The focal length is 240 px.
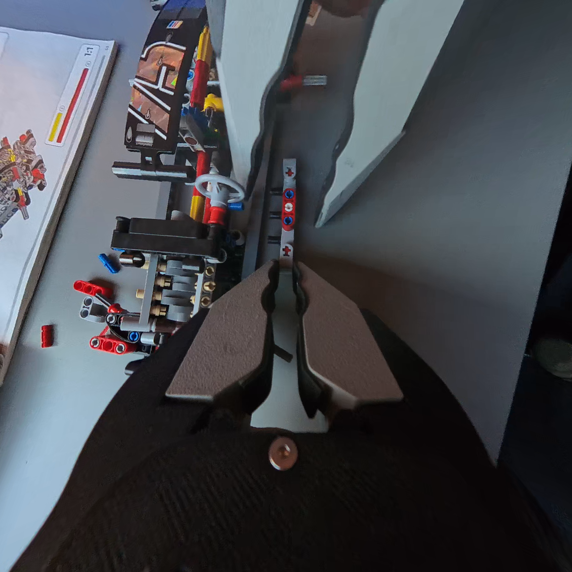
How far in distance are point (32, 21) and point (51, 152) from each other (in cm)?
12.8

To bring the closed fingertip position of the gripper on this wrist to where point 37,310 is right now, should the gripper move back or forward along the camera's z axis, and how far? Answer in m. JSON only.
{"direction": "forward", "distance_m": 0.022}

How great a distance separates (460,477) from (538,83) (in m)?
0.227

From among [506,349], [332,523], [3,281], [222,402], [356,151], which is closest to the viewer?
[332,523]

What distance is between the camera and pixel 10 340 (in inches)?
6.65

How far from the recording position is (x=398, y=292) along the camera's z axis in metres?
0.146

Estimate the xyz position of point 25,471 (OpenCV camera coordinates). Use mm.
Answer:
(-175, 125, 162)

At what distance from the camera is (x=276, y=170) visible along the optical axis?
0.163m

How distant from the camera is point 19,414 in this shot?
16.7 cm

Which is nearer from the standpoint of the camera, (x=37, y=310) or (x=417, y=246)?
(x=417, y=246)

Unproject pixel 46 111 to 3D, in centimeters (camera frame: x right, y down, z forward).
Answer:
(-18.7, -13.6, 18.7)

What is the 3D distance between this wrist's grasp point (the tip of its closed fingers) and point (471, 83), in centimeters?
16.5

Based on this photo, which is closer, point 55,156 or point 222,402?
point 222,402

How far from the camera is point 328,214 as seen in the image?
139 millimetres

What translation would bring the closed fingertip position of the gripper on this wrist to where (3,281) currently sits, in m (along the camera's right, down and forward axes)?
(-0.204, 0.012, 0.021)

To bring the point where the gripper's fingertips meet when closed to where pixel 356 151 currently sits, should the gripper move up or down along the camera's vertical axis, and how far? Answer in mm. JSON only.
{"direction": "up", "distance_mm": 46}

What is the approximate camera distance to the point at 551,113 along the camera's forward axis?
146mm

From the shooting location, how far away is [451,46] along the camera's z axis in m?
0.081

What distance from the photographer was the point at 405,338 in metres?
0.143

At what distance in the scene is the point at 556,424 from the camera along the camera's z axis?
16.7 centimetres

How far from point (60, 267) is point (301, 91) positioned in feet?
0.703

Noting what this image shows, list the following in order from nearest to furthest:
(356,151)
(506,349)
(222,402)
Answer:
(222,402), (356,151), (506,349)

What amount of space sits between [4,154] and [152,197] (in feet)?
0.428

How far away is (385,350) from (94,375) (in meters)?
0.188

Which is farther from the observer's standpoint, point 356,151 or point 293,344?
point 293,344

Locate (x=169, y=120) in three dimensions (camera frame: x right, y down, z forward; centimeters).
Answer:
(-5.1, -7.3, 10.6)

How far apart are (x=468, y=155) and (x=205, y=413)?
0.197m
